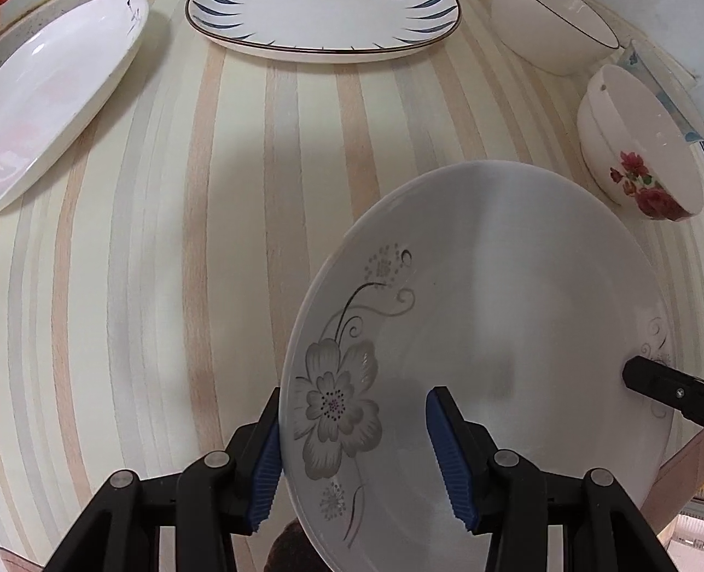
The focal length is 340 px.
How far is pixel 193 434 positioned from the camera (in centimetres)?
11.4

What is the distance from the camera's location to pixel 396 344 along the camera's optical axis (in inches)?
5.00

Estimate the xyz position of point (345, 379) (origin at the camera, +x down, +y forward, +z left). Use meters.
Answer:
(0.033, 0.116, 0.002)

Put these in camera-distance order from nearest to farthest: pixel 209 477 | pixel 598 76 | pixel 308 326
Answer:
pixel 209 477 < pixel 308 326 < pixel 598 76

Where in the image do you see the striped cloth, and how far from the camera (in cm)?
(138, 290), 12.3 cm

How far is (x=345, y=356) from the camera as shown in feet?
0.38

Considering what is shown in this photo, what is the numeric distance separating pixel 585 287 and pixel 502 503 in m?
0.12

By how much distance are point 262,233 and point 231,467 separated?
3.71 inches

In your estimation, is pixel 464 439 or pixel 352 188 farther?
pixel 352 188

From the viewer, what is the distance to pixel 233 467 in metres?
0.07

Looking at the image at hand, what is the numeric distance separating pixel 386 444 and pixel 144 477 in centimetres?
10.7

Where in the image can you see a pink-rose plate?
(40, 110)

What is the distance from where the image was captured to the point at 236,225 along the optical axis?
135mm

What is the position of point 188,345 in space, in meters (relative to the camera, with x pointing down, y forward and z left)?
(0.023, 0.122, 0.066)

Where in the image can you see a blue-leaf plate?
(325,5)

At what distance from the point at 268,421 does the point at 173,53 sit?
0.712ft

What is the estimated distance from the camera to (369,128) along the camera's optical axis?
0.15 m

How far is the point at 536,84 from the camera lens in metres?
0.19

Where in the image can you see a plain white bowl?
[554, 16]

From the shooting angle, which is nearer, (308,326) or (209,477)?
(209,477)

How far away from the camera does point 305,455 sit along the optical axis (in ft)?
0.31
